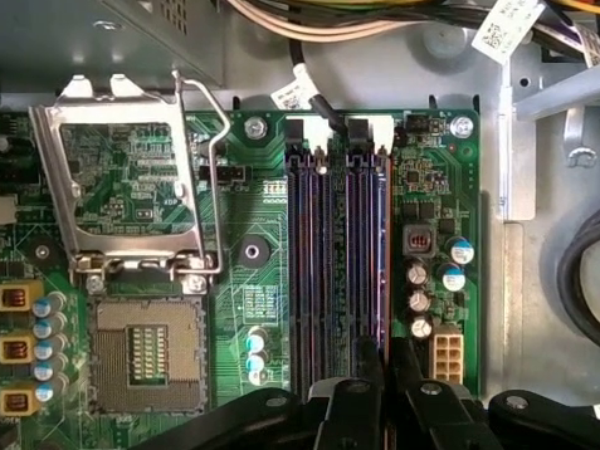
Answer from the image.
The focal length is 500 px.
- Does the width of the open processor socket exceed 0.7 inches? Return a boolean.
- True
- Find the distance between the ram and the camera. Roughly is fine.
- 6 inches
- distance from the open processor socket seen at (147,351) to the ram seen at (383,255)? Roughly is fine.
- 4 inches
